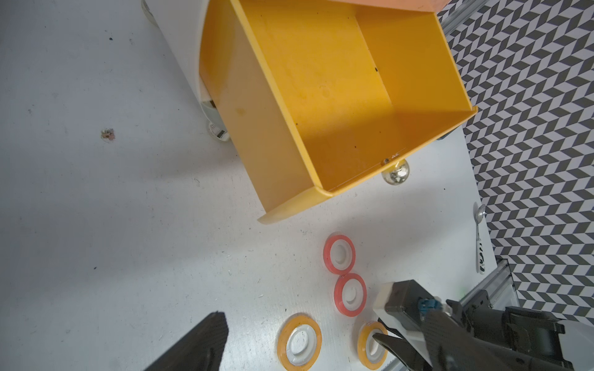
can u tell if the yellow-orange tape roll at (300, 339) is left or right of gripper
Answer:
Left
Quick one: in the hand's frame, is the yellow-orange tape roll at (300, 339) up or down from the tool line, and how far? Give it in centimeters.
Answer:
Down 17.3 centimeters
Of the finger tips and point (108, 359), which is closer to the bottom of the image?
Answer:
Point (108, 359)
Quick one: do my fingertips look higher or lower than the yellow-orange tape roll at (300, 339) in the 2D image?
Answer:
Higher
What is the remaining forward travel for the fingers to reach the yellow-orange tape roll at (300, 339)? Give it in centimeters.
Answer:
8.9 centimeters
